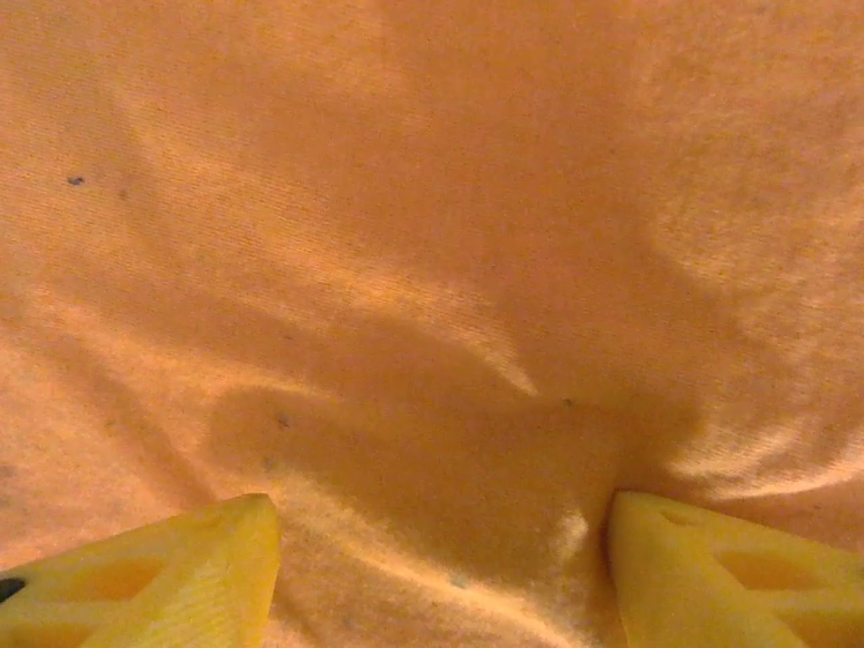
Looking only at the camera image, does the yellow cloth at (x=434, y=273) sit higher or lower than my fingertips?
Higher.
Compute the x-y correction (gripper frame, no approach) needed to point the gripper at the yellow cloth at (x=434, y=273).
0.1 cm left; 4.1 cm up.
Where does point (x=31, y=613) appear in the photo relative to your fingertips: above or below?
Below.
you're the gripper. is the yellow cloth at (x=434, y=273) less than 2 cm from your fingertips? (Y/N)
N.
